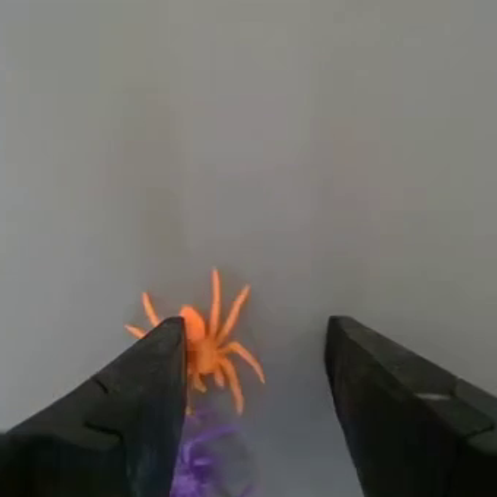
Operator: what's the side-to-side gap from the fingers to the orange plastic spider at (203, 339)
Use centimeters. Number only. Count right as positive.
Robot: -1.3
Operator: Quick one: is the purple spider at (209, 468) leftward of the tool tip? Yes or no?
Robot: yes
